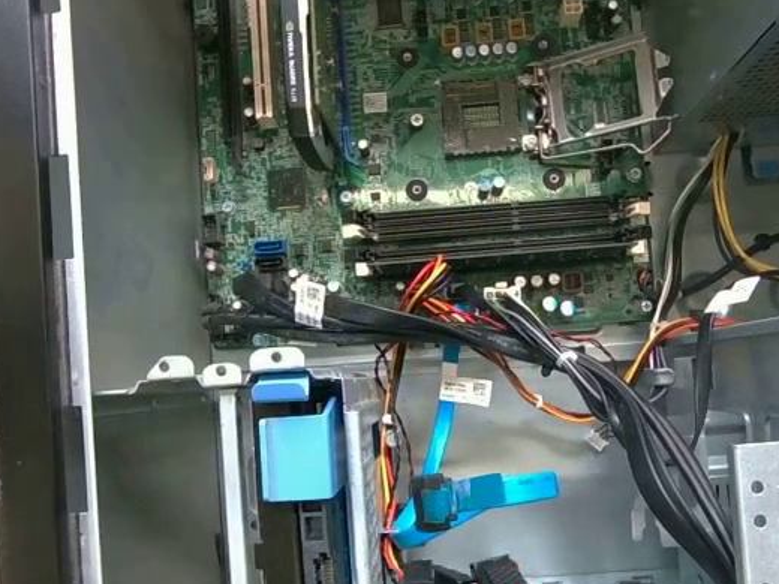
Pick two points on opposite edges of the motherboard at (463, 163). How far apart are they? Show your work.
Real size ~ 24.3 cm
Endpoints: (202, 163), (644, 163)
Size in the image = 644 - 202 = 442 px
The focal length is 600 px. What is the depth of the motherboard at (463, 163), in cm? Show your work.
Distance = focal length * real size / size in the image = 600 * 24.3 / 442 = 33.0 cm
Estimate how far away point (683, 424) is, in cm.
26.5
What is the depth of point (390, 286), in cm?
32.4
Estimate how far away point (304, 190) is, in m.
0.330
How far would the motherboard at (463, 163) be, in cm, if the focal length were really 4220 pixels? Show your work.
Distance = focal length * real size / size in the image = 4220 * 24.3 / 442 = 232.0 cm
